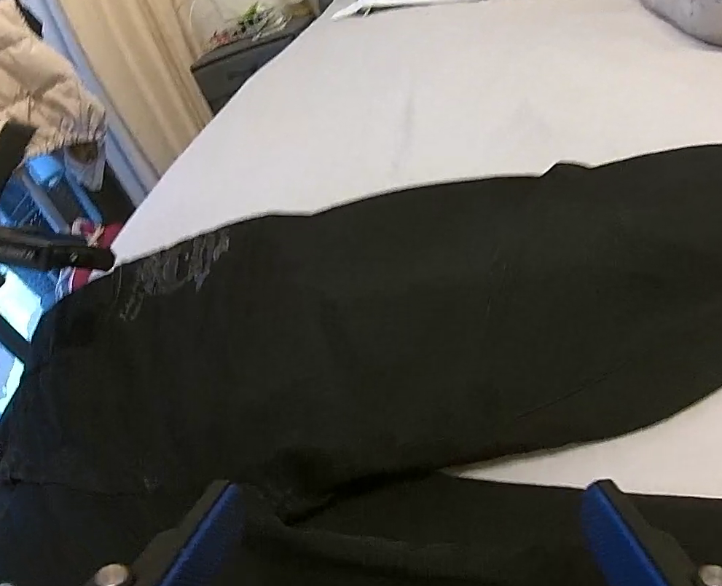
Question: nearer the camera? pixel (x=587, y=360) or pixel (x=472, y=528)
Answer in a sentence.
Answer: Out of pixel (x=587, y=360) and pixel (x=472, y=528), closest to the camera is pixel (x=472, y=528).

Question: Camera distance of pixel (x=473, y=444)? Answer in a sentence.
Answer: The range from the camera to pixel (x=473, y=444) is 19.5 cm.

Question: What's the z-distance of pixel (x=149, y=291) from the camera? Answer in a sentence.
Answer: Seen from the camera, pixel (x=149, y=291) lies at a depth of 35.7 cm.

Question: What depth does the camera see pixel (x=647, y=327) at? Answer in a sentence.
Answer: The z-distance from the camera to pixel (x=647, y=327) is 21.4 cm.

